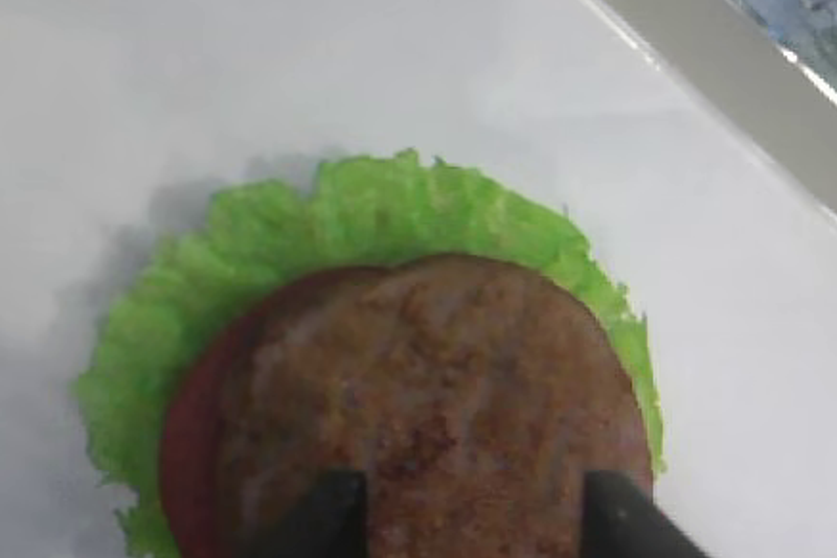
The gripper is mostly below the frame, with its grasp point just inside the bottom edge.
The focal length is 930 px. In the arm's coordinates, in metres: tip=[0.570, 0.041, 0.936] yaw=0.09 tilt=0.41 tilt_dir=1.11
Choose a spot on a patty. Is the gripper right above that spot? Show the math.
Patty: at (458, 378)
Going straight down, the gripper lands at: (439, 499)
Offset right in the image ≈ 0.004 m
Offset up in the image ≈ 0.019 m
Image right, in the arm's axes = (cos(yaw), sin(yaw)) = (cos(0.09), sin(0.09)) = (0.996, 0.090)
Image up, in the arm's axes = (-sin(yaw), cos(yaw)) = (-0.090, 0.996)
Move = offset right · image right + offset up · image up = 0.004 · (0.996, 0.090) + 0.019 · (-0.090, 0.996) = (0.002, 0.019) m
Target = tip + move = (0.570, 0.041) + (0.002, 0.019) = (0.572, 0.060) m
Distance to move = √(0.002² + 0.019²) = 0.019 m
Lined up (within 0.02 m)? 0.019 < 0.02, so yes
